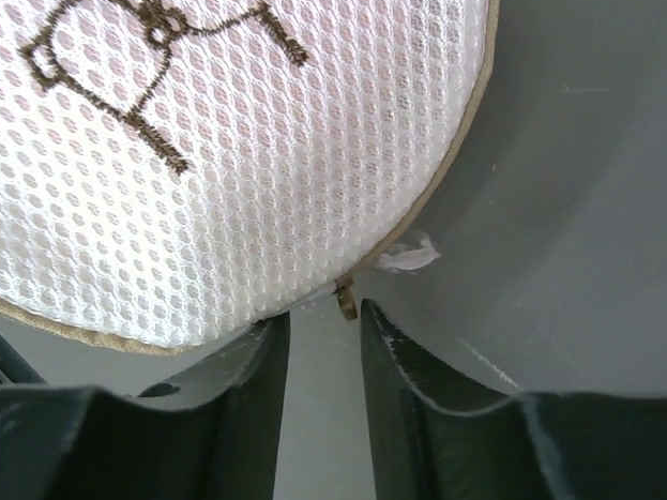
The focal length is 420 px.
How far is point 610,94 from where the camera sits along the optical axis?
0.172 metres

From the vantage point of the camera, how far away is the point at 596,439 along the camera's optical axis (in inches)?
1.25

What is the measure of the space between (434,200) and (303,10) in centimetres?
11.4

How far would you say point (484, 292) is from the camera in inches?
7.40

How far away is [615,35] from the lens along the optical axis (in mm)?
171

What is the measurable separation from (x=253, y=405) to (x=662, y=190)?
0.185 m

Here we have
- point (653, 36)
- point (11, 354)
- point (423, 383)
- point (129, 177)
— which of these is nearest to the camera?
point (423, 383)

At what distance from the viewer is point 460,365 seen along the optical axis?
0.629 feet

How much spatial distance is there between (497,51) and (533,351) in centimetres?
13.3

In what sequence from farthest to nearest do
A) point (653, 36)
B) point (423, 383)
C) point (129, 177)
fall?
point (653, 36) > point (129, 177) > point (423, 383)

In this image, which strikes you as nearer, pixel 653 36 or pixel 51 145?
pixel 51 145

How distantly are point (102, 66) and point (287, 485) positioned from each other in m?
0.207

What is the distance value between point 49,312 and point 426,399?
94 millimetres

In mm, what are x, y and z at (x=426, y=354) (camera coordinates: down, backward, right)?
(24, -97, 22)

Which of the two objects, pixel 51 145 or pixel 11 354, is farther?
pixel 11 354

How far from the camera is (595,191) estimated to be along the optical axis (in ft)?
0.574

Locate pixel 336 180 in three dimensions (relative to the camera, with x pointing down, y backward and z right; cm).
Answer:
(-1.8, -11.0, 0.1)

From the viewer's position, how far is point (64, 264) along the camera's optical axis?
0.103m

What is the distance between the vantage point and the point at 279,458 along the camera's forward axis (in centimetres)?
21.7

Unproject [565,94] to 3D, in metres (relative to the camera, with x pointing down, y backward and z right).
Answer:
(-0.066, -0.177, 0.099)

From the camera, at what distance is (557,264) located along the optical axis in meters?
0.180

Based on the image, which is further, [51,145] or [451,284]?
[451,284]

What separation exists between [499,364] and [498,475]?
0.543ft
